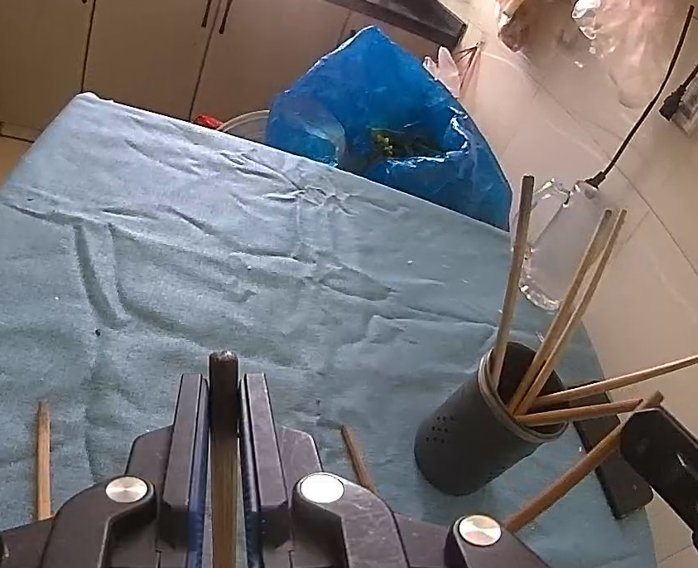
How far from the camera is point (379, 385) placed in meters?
0.417

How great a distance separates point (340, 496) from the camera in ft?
0.267

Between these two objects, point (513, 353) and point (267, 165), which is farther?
point (267, 165)

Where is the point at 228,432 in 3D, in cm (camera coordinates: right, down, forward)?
(-2.8, 3.6, 11.8)

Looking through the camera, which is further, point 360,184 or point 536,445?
point 360,184

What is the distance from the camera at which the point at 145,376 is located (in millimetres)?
323

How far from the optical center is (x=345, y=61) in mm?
777

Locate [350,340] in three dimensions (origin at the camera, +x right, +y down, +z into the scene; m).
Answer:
(0.002, 0.048, 0.438)

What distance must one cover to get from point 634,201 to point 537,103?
387 mm

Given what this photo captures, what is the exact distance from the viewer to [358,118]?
0.866 m

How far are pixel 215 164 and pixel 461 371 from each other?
13.28 inches

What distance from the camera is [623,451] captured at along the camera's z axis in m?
0.141

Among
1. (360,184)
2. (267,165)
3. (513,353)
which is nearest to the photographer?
(513,353)

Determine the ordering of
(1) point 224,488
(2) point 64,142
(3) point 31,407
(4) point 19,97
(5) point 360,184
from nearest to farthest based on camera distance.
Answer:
(1) point 224,488 < (3) point 31,407 < (2) point 64,142 < (5) point 360,184 < (4) point 19,97

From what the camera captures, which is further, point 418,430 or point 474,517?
point 418,430

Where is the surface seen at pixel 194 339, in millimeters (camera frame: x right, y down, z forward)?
(-113, 42, 364)

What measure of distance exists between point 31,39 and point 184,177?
125.3 cm

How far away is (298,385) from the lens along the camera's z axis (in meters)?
0.380

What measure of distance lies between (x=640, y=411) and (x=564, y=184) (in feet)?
2.803

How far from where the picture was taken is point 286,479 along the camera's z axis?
0.284ft

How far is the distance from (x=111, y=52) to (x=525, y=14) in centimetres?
117.4

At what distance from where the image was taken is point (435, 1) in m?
1.594

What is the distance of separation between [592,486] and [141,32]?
151.2 cm
